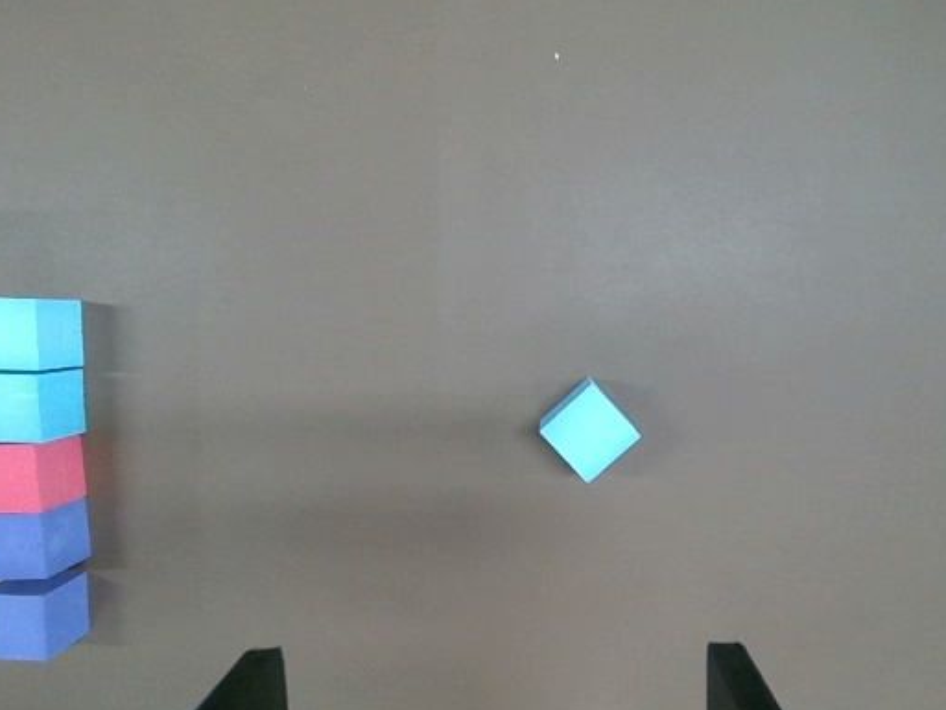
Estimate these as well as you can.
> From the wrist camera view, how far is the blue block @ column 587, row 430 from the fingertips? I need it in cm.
43.1 centimeters.
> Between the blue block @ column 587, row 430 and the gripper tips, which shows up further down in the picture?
The gripper tips.
